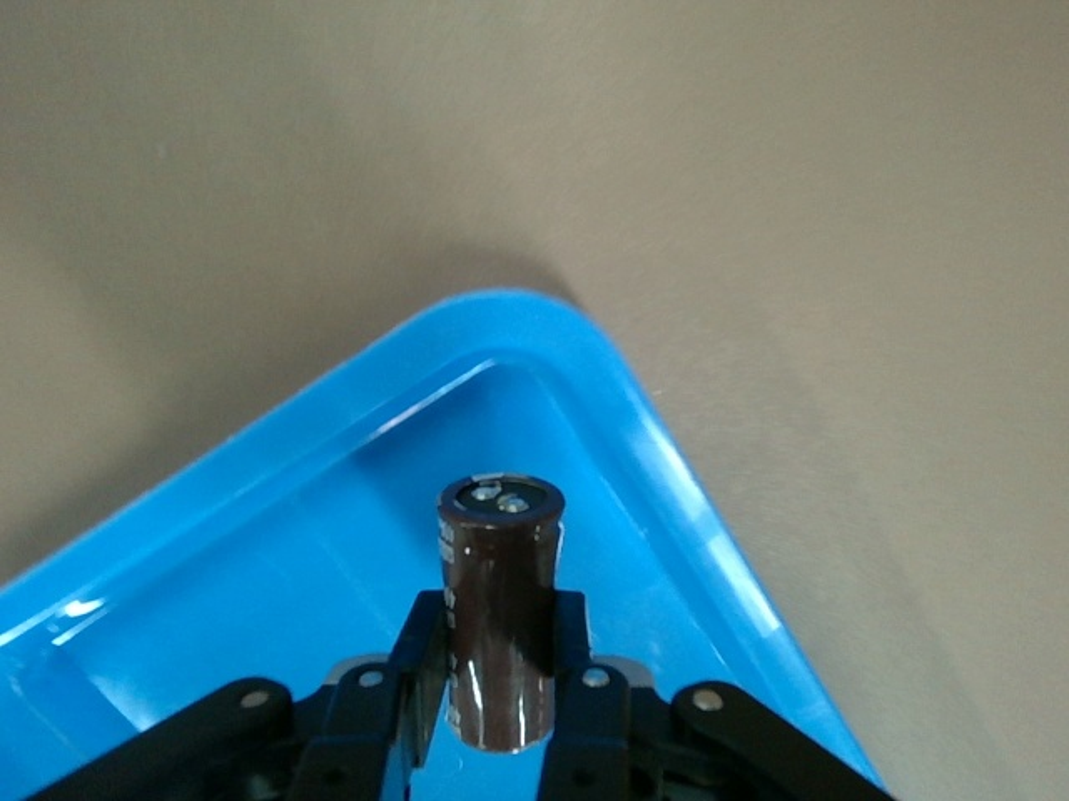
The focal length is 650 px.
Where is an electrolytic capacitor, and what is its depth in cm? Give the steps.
Location: (498, 609)
Edge pixels: (501, 474), (501, 753)
Size in pixels = 753 - 474 = 279 px
True size ≈ 6.6 cm
Distance = focal length · true size / size in pixels = 650 · 6.6 / 279 = 15.4 cm
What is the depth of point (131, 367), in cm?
19.7
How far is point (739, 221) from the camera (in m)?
0.18
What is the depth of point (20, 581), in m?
0.18
